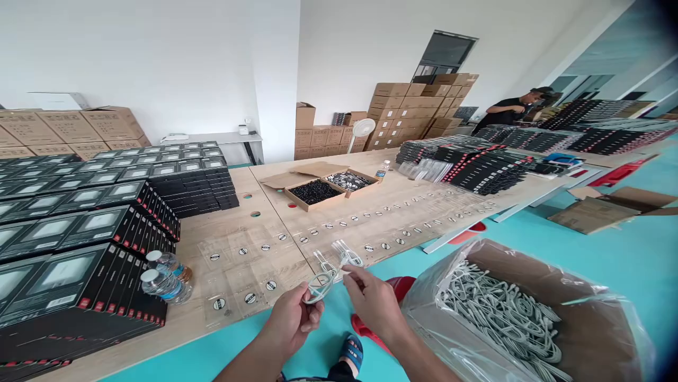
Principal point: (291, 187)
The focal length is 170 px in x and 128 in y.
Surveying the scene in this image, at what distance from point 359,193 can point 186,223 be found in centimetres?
100.0

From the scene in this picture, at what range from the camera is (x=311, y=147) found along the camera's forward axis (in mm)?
2879

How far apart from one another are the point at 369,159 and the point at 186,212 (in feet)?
5.122

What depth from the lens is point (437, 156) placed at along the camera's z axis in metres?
1.296

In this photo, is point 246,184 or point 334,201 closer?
point 334,201

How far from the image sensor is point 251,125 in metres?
2.518

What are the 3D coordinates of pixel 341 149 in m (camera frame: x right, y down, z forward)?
(0.894, -0.918, 3.044)

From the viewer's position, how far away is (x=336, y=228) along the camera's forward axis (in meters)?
0.814

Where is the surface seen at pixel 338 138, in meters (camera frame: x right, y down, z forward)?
(0.841, -1.190, 3.082)

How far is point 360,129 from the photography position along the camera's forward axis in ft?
7.267

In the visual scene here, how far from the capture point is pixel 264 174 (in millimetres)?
1324

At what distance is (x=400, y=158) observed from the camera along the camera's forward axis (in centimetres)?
152.5

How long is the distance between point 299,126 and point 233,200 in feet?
7.065

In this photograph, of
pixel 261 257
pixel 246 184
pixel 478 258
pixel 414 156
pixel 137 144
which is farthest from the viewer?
pixel 137 144

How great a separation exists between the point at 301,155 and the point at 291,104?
1.076 metres

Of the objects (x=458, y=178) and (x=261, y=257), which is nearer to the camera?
(x=261, y=257)

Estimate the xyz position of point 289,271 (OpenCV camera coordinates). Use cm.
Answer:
(-1.0, 40.8, 62.8)

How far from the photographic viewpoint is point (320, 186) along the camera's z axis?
109.0 cm

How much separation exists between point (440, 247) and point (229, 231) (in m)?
1.788

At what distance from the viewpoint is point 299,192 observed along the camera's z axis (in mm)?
1029

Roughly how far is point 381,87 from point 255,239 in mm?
3463

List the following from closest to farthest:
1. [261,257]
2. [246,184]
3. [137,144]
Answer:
[261,257] → [246,184] → [137,144]
